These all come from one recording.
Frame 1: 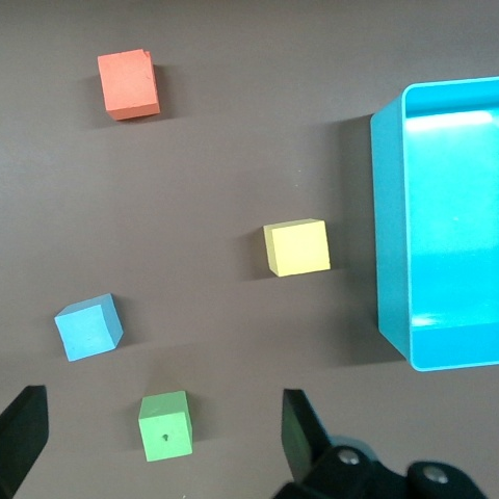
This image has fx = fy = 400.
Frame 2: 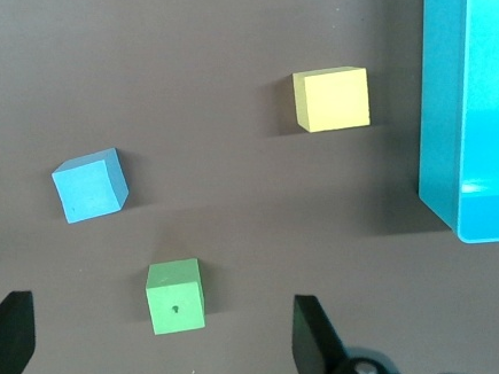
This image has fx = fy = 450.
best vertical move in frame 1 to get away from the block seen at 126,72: down
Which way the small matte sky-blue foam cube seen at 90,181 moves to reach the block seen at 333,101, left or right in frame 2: right.
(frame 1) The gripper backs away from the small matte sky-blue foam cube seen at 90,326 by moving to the right.
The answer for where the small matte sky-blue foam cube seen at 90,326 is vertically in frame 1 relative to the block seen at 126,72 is down.
